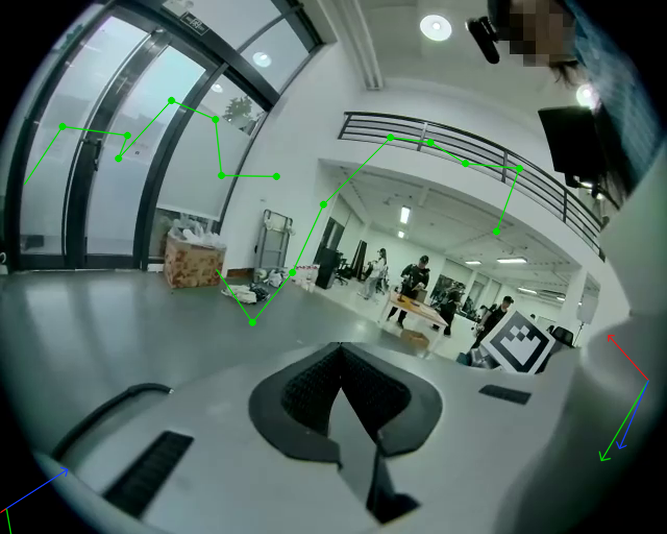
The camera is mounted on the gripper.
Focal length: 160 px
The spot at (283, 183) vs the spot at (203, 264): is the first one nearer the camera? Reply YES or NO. NO
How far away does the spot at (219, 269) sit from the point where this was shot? ~161 centimeters
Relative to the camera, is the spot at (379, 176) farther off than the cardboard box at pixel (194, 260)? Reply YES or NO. YES
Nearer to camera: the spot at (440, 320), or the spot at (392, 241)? The spot at (440, 320)
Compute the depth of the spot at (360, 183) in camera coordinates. ~356 centimeters
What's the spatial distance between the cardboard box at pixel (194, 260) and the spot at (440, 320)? ~332 centimeters
